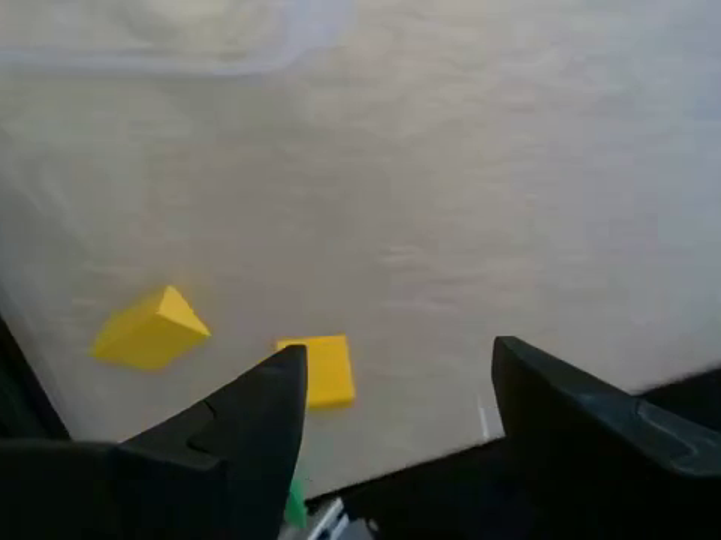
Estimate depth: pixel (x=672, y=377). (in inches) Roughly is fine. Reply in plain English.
The camera is separated from pixel (x=672, y=377) by 10 inches.
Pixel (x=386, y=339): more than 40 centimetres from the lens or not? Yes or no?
no
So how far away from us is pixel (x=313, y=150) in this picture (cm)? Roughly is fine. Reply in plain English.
Looking through the camera, pixel (x=313, y=150) is about 19 centimetres away.
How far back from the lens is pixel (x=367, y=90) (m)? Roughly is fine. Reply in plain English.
From where the picture was taken, pixel (x=367, y=90) is about 0.19 metres away.
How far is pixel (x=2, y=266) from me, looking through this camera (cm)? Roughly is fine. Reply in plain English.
From the lens, pixel (x=2, y=266) is about 18 centimetres away.
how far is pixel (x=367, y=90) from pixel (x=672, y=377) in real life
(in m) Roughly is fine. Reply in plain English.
The distance of pixel (x=672, y=377) from pixel (x=367, y=90) is about 0.22 metres.
